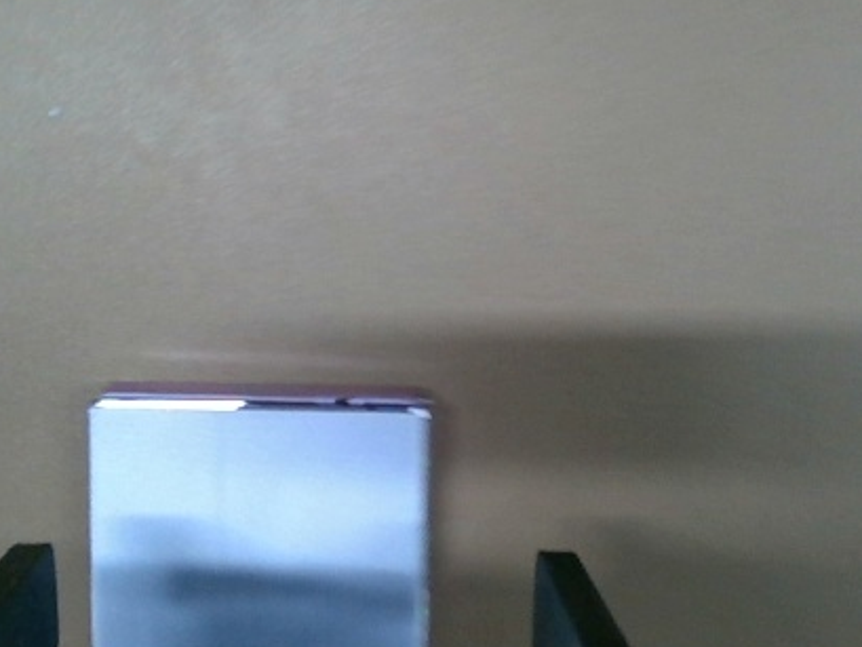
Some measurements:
the phone at (260,576) lateral position vs fingertips: left by 0.4 inches
tool tip to the phone at (260,576) along axis: 0.7 inches
fingers-to-phone at (260,576) vertical offset, gripper frame: down by 0.4 inches
